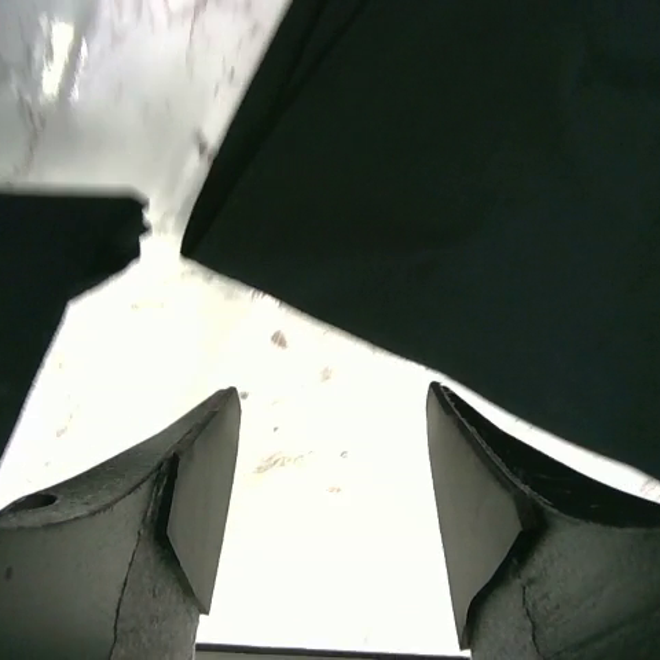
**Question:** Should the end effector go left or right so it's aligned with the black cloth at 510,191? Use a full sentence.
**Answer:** Relative to the gripper, the black cloth at 510,191 is on the right.

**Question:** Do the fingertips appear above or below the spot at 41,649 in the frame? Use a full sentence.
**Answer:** In the frame, the fingertips are above the spot at 41,649.

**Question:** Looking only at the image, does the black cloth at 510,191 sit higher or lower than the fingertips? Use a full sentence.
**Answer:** In the image, the black cloth at 510,191 appears higher than the fingertips.

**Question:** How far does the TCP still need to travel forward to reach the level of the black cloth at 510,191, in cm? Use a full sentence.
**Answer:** Moving straight along its axis, the tool tip reaches the level of the black cloth at 510,191 after 12.5cm.

